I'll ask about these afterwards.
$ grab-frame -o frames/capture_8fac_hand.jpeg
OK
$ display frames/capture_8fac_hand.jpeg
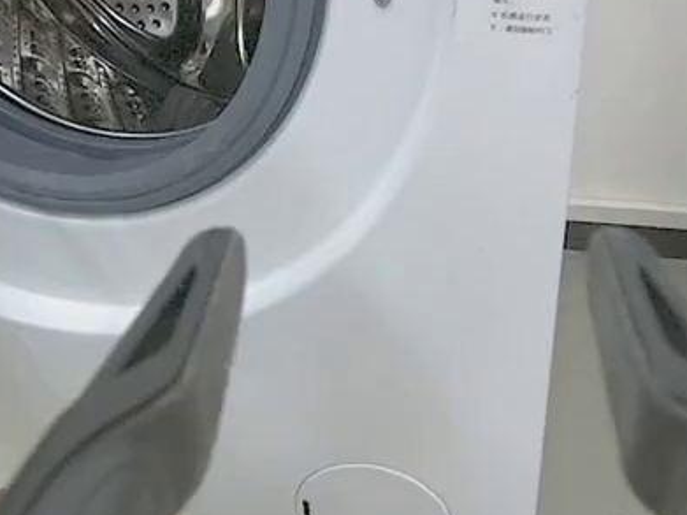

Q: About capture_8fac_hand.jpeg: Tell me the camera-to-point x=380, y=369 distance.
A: 543 mm
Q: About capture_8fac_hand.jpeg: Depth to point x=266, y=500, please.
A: 634 mm
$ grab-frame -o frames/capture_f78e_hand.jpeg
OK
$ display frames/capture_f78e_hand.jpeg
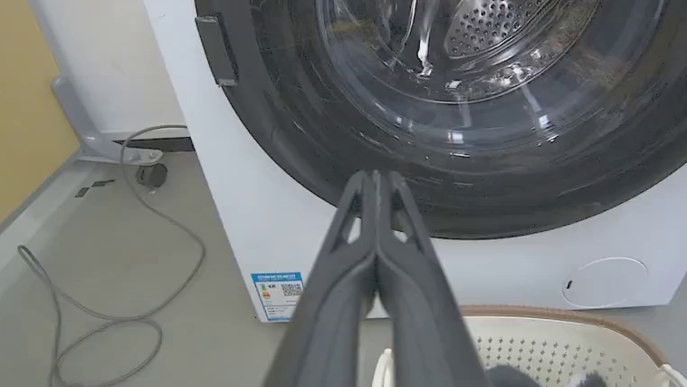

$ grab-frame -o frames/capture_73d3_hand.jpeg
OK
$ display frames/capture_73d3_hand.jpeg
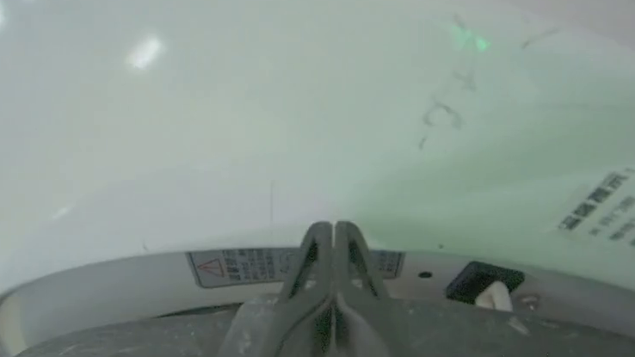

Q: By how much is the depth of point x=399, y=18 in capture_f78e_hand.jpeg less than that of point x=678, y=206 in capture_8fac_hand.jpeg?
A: 553 mm
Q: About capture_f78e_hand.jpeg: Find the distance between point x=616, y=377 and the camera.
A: 479 mm
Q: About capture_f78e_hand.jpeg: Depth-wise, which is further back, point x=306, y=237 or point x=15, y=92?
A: point x=15, y=92
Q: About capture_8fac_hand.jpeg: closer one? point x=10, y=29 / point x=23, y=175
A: point x=23, y=175
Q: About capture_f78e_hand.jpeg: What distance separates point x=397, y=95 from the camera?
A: 465 mm
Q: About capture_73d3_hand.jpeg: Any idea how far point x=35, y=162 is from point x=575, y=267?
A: 146 mm
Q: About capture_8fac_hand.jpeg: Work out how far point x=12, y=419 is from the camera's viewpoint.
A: 647 mm
